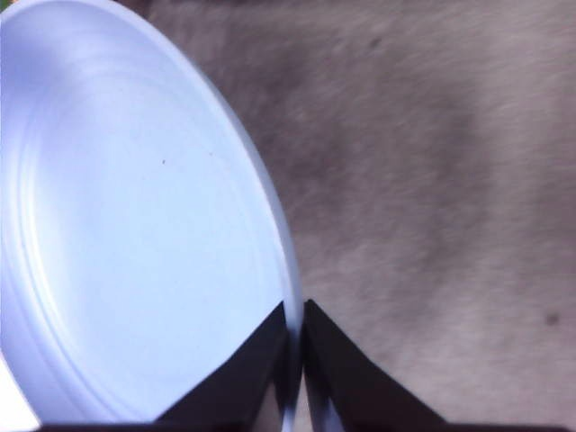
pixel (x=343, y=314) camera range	22.3 cm.
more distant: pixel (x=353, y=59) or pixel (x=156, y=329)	Pixel (x=353, y=59).
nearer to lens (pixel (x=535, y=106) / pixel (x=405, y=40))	Pixel (x=535, y=106).
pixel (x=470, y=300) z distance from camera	19.6 cm.
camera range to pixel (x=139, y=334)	18.2 cm.
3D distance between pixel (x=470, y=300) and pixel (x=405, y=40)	14.1 cm.
